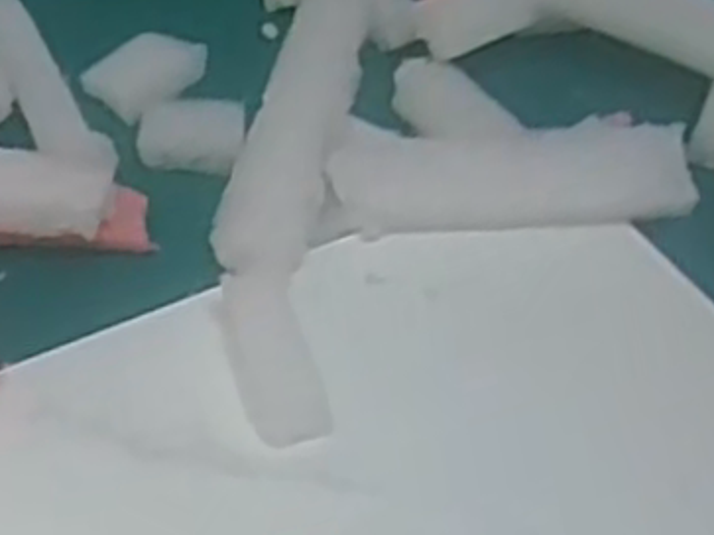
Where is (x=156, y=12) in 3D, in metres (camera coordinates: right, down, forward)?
(-0.095, -0.121, 0.639)

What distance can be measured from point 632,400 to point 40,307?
8.44 inches

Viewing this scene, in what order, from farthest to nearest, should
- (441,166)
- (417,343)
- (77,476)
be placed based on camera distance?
(441,166), (417,343), (77,476)

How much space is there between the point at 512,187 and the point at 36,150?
0.189 meters

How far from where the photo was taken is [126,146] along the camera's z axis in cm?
55.6

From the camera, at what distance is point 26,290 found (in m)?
0.505

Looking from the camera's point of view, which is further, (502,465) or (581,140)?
(581,140)

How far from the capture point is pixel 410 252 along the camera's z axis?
1.716 feet

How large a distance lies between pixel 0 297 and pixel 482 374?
181mm

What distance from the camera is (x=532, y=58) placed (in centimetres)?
60.6

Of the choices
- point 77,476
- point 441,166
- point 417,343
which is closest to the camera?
point 77,476

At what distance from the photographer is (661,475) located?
17.94 inches

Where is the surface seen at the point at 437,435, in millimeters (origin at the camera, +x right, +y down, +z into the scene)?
(27, 57, 465)

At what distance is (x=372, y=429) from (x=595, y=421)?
0.076 meters

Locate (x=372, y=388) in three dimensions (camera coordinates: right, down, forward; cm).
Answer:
(0.5, 4.2, 47.2)

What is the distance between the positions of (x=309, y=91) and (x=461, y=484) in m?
0.181

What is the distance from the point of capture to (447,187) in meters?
0.540

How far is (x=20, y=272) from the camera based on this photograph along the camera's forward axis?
0.513 metres

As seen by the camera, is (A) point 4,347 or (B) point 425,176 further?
(B) point 425,176

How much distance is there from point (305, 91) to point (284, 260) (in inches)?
3.32

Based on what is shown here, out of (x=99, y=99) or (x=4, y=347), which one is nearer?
(x=4, y=347)

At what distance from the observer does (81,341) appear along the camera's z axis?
48.1 cm

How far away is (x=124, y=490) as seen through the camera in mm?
443
